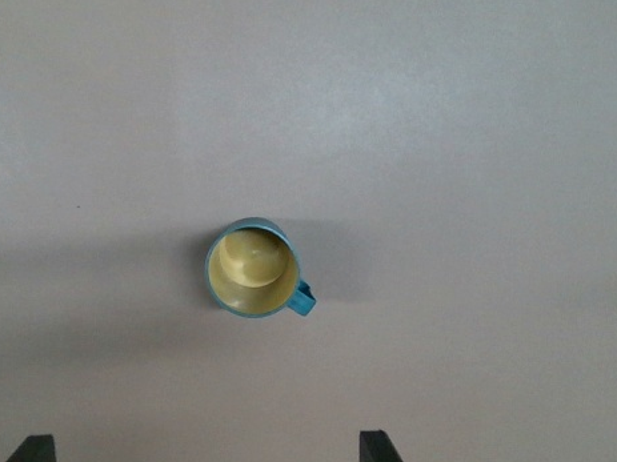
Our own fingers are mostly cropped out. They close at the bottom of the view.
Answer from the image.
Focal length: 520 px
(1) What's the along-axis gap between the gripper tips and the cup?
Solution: 0.377 m.
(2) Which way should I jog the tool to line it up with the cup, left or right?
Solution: Right.
